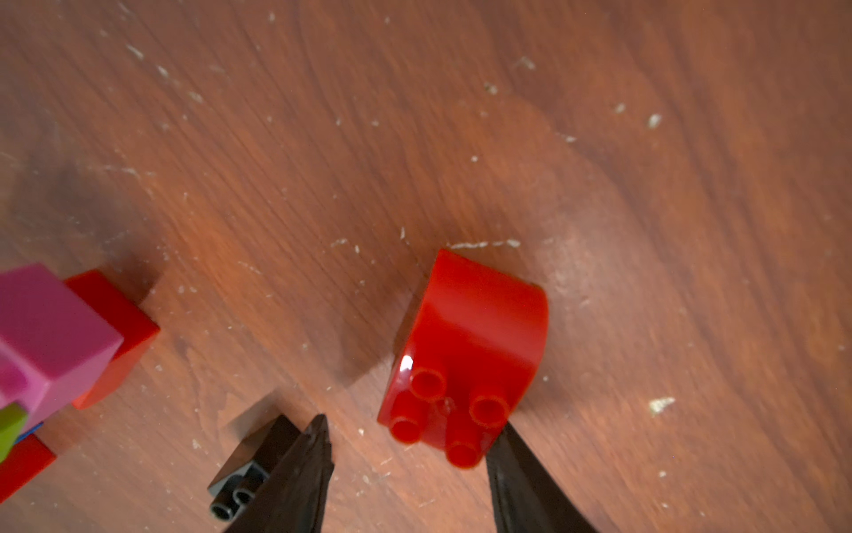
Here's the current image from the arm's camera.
Operator: Versus the pink brick at column 60, row 345, is the red curved lego brick at column 466, row 365 further right or further left in the image?
Robot: right
Operator: Quick check: is the red curved lego brick at column 466, row 365 more than 2.9 inches wide? Answer yes or no.
Robot: no
